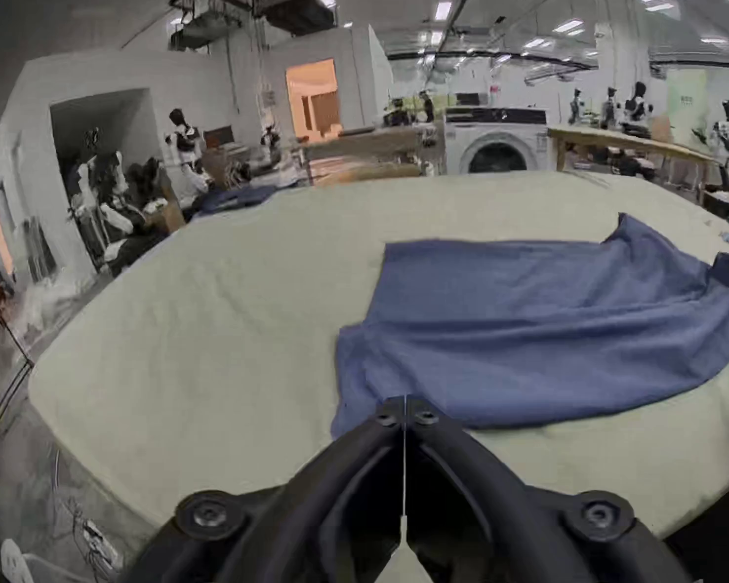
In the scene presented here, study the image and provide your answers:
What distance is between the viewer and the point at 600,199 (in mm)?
587

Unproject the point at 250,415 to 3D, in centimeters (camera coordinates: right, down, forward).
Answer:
(-11.3, 12.1, 24.7)

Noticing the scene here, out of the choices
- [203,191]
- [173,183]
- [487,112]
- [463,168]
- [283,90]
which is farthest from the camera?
[283,90]

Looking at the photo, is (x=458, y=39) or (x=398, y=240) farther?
(x=458, y=39)

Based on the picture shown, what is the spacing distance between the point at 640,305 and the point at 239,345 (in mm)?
518

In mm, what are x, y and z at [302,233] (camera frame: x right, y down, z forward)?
(-142, -130, 622)

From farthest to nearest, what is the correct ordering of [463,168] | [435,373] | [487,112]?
1. [463,168]
2. [487,112]
3. [435,373]

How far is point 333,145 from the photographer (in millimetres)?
1437

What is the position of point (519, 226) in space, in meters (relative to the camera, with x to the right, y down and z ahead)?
(0.314, -0.132, 0.503)

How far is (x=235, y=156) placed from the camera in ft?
12.969

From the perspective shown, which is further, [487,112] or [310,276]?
[487,112]

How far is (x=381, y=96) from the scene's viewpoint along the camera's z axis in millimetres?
5465

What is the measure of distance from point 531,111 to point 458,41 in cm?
713.1

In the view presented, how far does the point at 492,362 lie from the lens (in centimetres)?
25.0

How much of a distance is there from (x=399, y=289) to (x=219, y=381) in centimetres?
25.4

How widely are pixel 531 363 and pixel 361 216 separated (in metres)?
0.524

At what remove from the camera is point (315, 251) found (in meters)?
0.529

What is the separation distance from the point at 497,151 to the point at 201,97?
5.543 m

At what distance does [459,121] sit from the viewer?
1193 mm

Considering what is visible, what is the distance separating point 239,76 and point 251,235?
20.105 feet

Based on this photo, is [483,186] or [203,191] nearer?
[483,186]

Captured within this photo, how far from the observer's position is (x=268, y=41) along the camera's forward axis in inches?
172.09

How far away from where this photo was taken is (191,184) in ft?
10.197
